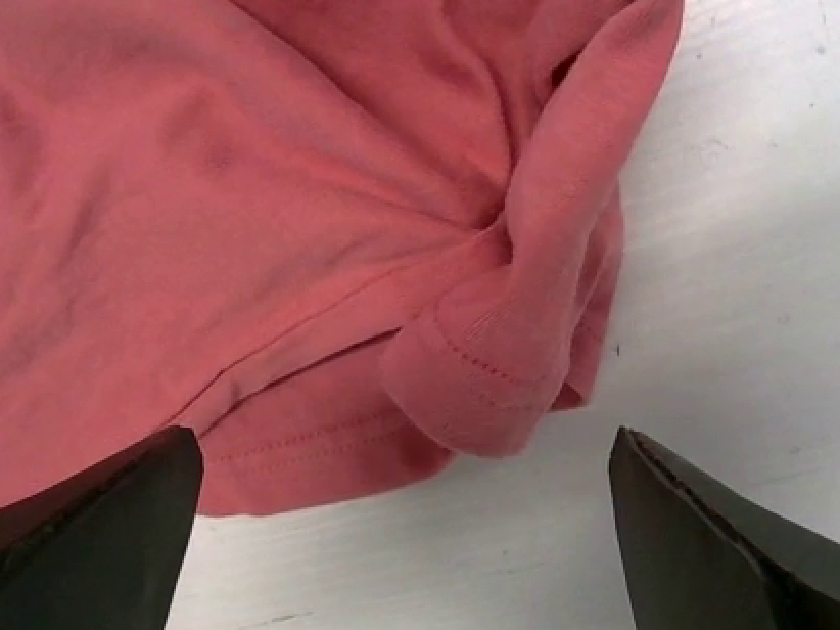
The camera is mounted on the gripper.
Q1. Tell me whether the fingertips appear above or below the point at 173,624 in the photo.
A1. Above

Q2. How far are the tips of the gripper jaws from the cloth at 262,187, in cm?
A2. Around 8.9 centimeters

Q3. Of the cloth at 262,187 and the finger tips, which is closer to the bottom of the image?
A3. The finger tips

